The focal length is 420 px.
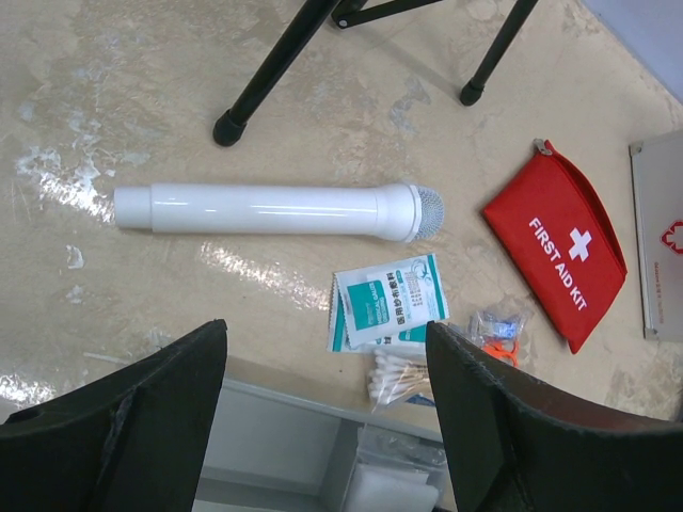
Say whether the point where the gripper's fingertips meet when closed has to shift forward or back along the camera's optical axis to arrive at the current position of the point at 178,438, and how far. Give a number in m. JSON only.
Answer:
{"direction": "back", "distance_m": 0.046}

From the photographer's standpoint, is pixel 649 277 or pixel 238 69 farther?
pixel 649 277

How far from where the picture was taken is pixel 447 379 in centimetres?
11.7

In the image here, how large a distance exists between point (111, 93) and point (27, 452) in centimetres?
27.3

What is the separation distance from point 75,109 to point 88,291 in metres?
0.114

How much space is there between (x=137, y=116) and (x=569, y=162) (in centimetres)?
40.3

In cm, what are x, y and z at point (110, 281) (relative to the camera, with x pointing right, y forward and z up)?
(-14.9, 25.8, -1.4)

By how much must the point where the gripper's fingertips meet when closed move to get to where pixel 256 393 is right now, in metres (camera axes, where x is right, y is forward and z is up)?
(-0.055, 0.137, -0.067)

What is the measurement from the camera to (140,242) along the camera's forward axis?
267 millimetres

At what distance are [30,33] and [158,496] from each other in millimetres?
287

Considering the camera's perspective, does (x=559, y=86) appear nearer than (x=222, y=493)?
No

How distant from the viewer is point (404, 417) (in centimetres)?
35.0

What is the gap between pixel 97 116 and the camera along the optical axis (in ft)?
0.856

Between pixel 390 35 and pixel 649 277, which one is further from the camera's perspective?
pixel 649 277

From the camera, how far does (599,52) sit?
513 millimetres

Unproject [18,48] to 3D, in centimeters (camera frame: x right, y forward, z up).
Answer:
(-19.6, 24.5, 12.5)

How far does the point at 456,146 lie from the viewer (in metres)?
0.395

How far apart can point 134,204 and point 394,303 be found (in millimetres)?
204

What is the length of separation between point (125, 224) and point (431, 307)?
24.5 centimetres

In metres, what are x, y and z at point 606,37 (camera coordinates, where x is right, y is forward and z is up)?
(0.329, 0.523, 0.282)

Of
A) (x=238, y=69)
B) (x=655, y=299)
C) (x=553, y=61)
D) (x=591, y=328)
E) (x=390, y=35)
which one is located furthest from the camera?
(x=655, y=299)

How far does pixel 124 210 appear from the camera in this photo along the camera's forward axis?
0.794 ft

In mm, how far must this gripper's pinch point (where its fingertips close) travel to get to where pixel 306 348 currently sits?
173

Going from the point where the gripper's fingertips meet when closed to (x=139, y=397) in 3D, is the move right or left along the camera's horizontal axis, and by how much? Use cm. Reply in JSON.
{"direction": "left", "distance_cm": 3.4}

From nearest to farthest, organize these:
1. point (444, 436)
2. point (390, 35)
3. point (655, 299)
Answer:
point (444, 436) < point (390, 35) < point (655, 299)

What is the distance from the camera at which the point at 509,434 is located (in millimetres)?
76

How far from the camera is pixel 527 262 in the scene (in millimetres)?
403
